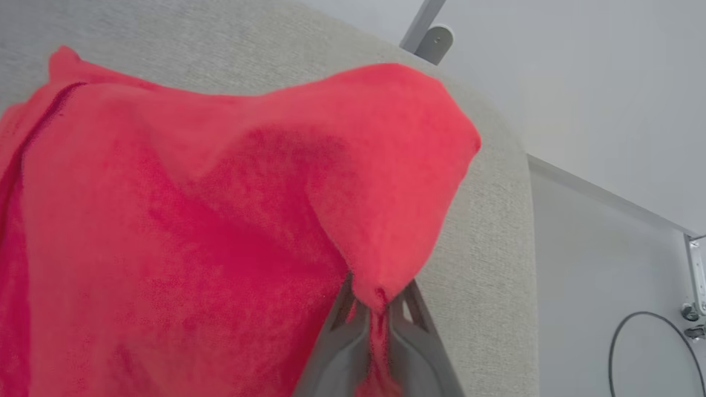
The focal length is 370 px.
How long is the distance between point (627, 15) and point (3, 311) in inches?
25.56

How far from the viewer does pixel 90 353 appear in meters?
0.140

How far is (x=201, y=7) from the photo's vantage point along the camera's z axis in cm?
28.1

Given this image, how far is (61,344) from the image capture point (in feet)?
0.463

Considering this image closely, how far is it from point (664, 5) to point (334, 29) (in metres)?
0.430

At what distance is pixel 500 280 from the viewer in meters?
0.286

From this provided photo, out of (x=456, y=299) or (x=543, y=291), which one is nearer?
(x=456, y=299)

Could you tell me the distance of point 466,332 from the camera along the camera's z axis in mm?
254

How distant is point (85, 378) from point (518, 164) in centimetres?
35.9

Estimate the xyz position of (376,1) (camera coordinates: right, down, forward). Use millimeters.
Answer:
(30, -248, 464)

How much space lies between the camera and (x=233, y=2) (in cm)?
29.6

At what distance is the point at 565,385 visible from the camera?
2.167 feet

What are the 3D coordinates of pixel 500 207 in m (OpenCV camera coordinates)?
(0.133, 0.008, 0.323)

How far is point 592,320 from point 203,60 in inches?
33.64

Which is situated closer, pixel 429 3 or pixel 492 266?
pixel 492 266

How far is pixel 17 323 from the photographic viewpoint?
0.505ft

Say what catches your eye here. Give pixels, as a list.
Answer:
- garment [196,241]
- black cable [611,365]

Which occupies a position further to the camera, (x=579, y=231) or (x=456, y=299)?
(x=579, y=231)
